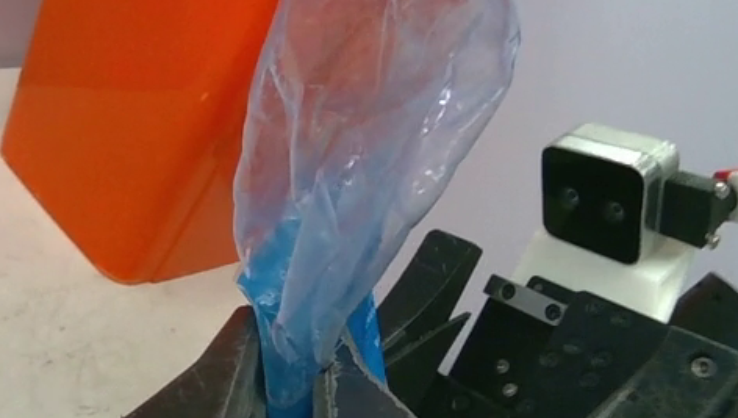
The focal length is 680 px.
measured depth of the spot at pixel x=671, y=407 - 0.197 m
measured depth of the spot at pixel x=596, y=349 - 0.229 m
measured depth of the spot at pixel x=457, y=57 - 0.106 m
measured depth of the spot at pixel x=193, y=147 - 0.559 m
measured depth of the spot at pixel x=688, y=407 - 0.196 m
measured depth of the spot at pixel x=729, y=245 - 0.731 m
